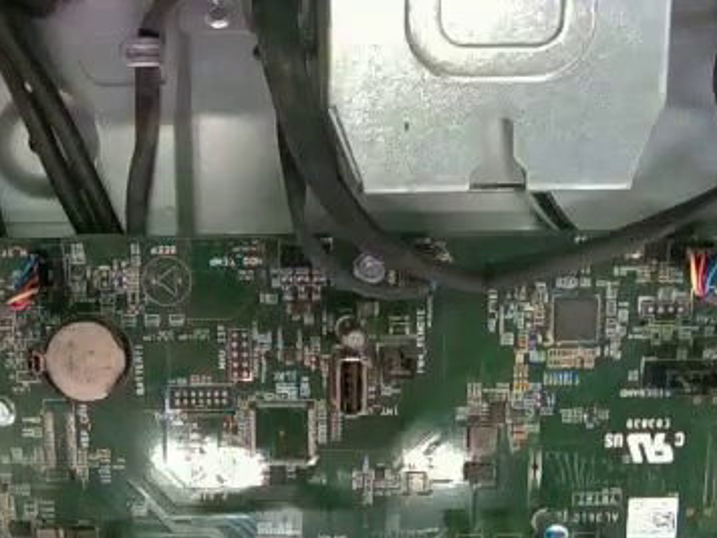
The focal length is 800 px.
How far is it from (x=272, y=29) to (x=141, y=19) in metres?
0.091

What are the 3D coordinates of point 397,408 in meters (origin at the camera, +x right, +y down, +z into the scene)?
(0.010, 0.035, 0.205)

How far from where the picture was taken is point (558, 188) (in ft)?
0.397

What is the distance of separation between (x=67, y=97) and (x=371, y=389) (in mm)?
110

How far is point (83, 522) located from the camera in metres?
0.198

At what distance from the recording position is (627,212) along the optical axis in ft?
0.725

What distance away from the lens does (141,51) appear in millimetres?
201

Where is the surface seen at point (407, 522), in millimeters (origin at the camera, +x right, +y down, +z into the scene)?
(13, 66, 208)

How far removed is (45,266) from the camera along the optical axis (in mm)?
177

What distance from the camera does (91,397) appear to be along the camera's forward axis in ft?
0.623

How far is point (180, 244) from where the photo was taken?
7.69 inches

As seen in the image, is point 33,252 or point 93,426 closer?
point 33,252

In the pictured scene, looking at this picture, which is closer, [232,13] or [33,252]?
[33,252]

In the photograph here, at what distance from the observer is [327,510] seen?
0.206 metres

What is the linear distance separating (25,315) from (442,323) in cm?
10.5

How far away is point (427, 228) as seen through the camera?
0.686 feet

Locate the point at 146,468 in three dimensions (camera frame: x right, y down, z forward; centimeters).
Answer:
(-5.5, 5.1, 19.9)

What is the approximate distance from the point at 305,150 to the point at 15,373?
112 mm

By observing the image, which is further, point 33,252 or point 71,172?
point 71,172

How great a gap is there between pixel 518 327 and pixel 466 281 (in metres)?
0.033

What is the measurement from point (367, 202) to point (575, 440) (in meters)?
0.081
